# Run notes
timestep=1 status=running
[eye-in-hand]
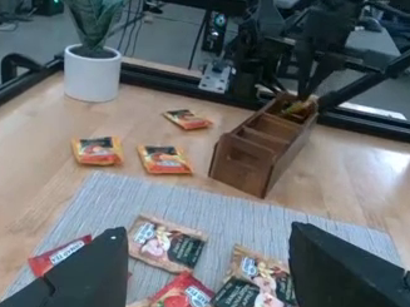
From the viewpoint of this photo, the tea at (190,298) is 32.0 cm away.
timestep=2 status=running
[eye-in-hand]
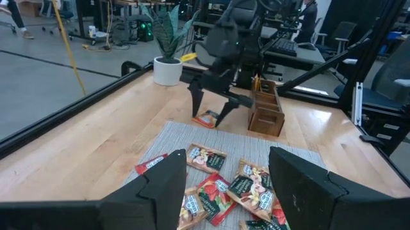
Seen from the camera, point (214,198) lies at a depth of 30.5 cm.
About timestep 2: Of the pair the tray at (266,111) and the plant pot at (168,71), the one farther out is the plant pot.
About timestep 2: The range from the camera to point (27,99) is 202.0 cm.
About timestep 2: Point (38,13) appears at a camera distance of 490.3 cm.
